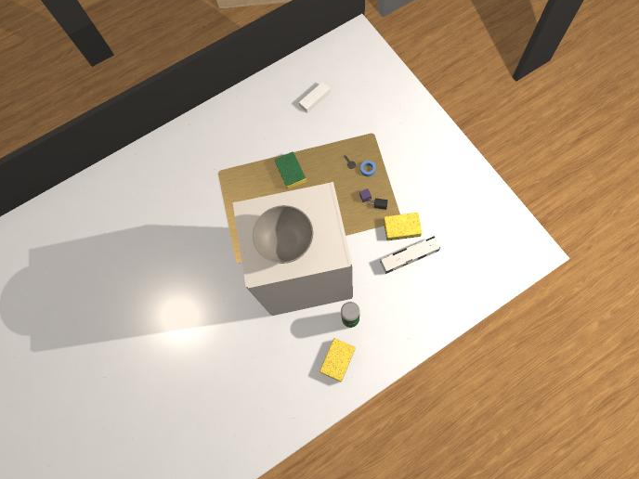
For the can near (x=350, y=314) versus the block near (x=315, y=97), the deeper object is the block.
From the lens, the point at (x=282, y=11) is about 1.68 m away.
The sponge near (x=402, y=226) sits 1.62 m from the camera.
